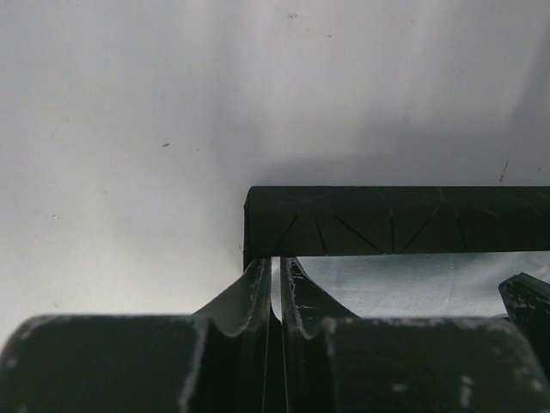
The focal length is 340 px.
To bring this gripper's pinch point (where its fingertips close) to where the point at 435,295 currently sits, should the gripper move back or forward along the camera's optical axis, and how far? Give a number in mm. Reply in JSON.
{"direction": "forward", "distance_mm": 20}

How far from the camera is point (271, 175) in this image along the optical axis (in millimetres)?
147

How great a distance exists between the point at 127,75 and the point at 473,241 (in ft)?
0.490

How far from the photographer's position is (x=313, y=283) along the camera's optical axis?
101 mm

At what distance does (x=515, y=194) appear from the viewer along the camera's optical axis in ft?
0.458

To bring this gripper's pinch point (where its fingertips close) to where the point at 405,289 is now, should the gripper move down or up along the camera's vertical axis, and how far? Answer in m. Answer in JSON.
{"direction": "down", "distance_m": 0.022}

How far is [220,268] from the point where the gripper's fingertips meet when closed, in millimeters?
30

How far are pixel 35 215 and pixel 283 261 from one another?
0.112m

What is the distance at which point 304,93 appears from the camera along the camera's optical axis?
0.136m

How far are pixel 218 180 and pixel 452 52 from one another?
0.109 metres

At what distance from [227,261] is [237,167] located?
0.046 m

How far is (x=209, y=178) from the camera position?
0.145 metres

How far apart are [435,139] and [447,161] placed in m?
0.012

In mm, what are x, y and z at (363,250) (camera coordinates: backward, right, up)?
(-128, 33, -16)

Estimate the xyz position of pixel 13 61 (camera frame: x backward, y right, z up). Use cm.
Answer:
(-12.6, -10.0, 5.6)

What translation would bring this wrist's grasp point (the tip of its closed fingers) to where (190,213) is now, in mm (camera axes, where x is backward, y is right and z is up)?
(-1, -37, 16)

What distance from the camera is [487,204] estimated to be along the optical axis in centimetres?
13.2

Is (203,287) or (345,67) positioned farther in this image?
(203,287)

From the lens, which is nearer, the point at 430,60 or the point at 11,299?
the point at 430,60

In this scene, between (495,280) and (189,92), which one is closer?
(189,92)

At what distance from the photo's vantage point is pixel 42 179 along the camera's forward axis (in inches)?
5.55

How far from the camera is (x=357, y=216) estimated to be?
0.418ft

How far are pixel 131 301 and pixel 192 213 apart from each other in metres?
0.056

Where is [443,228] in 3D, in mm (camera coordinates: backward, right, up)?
(-129, 64, -7)

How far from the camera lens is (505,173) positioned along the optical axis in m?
0.153
